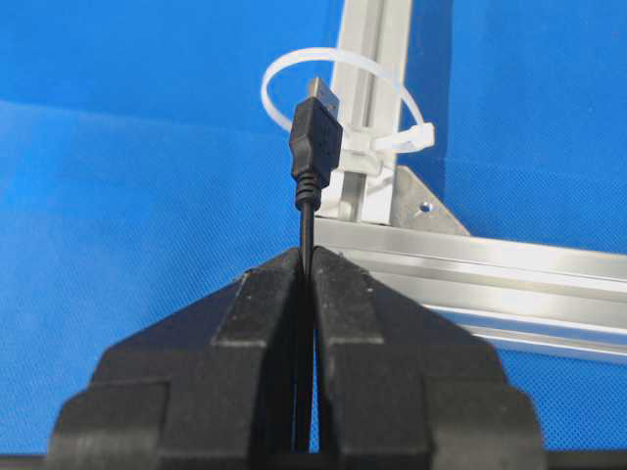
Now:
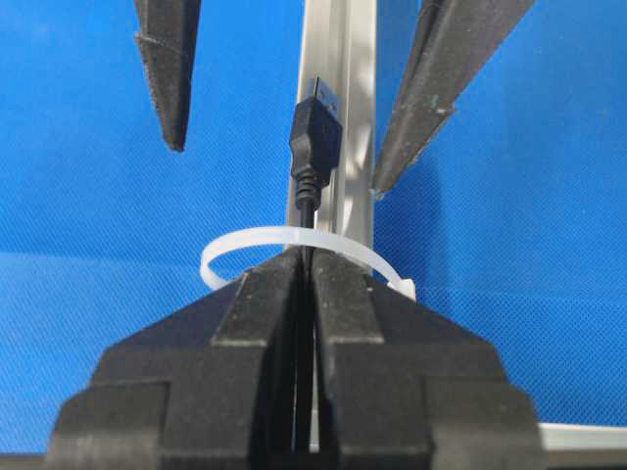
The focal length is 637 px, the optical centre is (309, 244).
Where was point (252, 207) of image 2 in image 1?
[302, 90]
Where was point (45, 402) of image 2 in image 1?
[124, 224]
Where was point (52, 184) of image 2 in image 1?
[136, 65]
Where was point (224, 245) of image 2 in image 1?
[284, 61]
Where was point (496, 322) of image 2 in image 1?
[505, 189]
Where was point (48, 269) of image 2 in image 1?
[130, 128]
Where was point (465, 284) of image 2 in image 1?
[481, 159]
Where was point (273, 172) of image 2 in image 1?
[322, 65]
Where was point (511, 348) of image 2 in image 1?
[516, 209]
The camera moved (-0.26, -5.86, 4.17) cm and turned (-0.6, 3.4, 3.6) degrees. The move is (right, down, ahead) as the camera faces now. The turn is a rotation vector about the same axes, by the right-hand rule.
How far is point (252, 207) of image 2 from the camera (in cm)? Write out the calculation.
In image 1: (302, 90)
Lens distortion: small
Without the rotation = (302, 90) rotated by (0.6, -3.4, -3.6) degrees = (254, 84)
Shift in y = 84 - 207 = -123 px
Pixels from centre = 84 - 244 = -160 px
Depth = (focal length * move down - pixels from centre * move ahead) / shift = (637 * (-5.86) - (-160) * 4.17) / (-123) = (-3732.82 - (-667.2)) / (-123) = -3065.62 / (-123) = 24.9 cm
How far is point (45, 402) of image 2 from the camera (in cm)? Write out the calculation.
In image 1: (124, 224)
Lens distortion: small
Without the rotation = (124, 224) rotated by (0.6, -3.4, -3.6) degrees = (81, 230)
Shift in y = 230 - 402 = -172 px
Pixels from centre = 230 - 244 = -14 px
Depth = (focal length * move down - pixels from centre * move ahead) / shift = (637 * (-5.86) - (-14) * 4.17) / (-172) = (-3732.82 - (-58.38)) / (-172) = -3674.44 / (-172) = 21.4 cm
